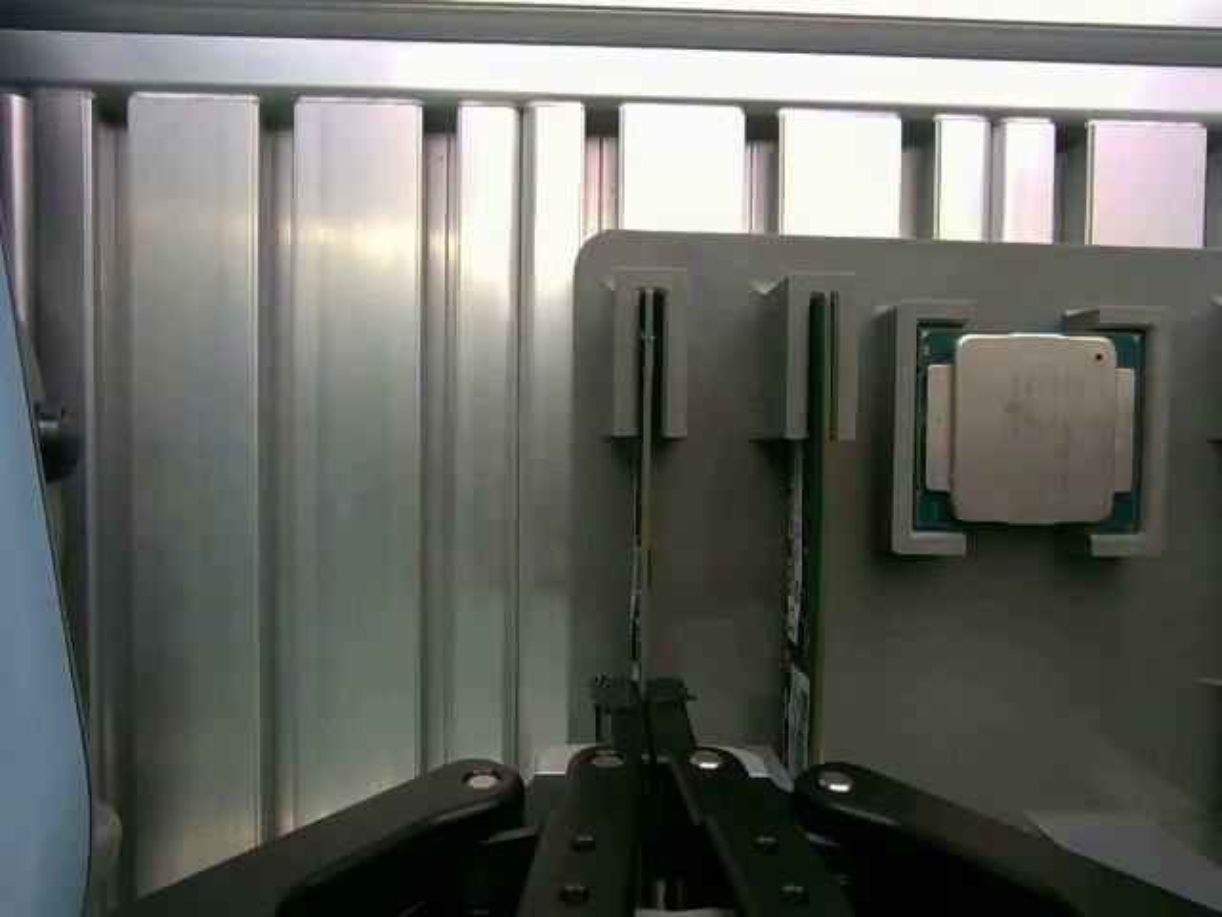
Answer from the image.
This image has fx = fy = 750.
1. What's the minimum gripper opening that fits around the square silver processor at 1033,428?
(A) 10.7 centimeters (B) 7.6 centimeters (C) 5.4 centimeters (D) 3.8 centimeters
(D) 3.8 centimeters
